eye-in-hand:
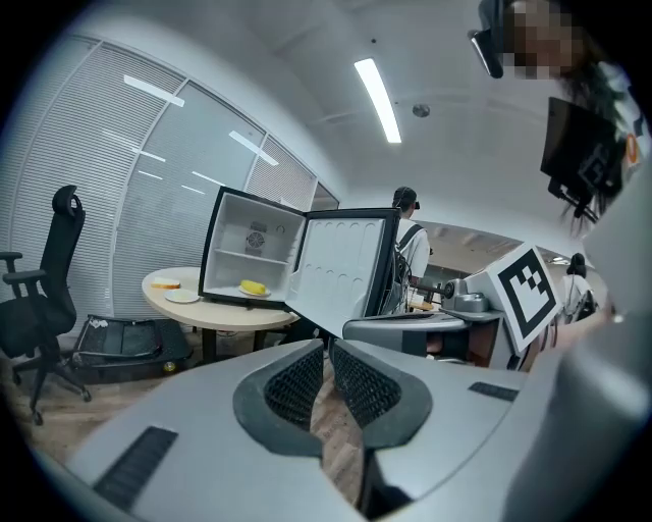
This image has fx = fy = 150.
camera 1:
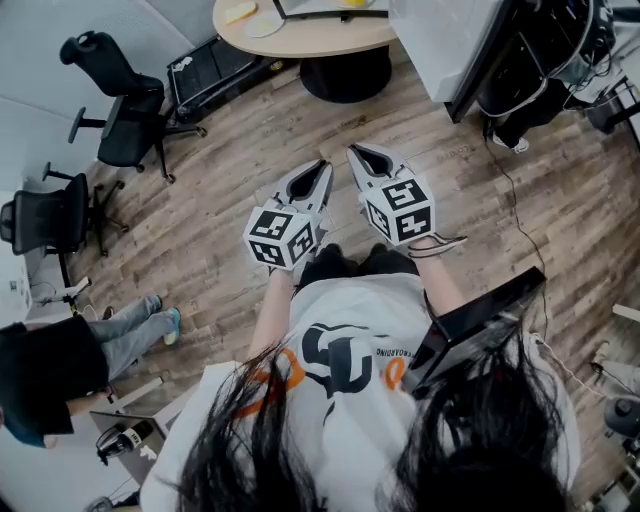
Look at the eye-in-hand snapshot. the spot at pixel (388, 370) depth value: 6 cm.
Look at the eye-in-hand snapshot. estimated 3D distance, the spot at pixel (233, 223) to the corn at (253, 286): 36 cm.
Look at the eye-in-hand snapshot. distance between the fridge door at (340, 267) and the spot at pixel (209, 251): 51 cm.
